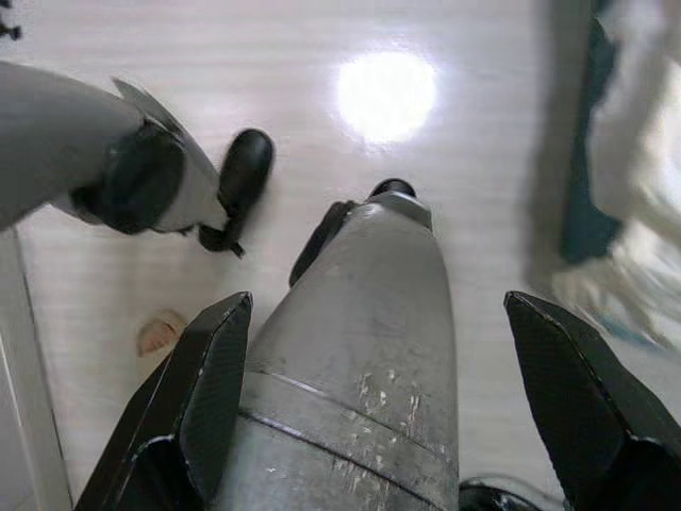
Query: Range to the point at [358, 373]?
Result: 5.0 in
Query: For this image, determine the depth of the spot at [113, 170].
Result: 10.4 in
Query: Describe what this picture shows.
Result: A view down over a pale, shiny floor shows grey robot-like parts with black fittings, black gripper jaws on either side, a bright light reflection, and blurry white and teal material at the right.
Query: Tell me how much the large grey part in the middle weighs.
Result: The photo can't show how much the large grey part weighs.
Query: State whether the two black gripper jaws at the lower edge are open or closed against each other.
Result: Open, spread apart
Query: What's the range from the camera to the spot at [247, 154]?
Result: 22.5 in
